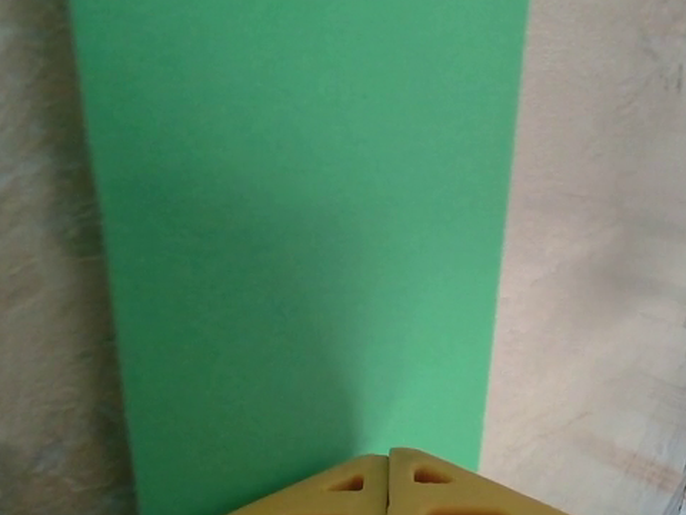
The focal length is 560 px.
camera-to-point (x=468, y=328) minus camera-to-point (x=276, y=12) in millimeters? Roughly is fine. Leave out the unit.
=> 57
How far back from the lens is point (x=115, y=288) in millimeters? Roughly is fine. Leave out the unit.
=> 65
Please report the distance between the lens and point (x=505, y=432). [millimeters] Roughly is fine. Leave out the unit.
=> 165
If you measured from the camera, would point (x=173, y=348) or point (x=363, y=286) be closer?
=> point (x=173, y=348)
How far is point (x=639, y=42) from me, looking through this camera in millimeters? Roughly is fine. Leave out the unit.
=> 170
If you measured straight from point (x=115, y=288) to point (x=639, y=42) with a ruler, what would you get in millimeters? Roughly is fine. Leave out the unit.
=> 174
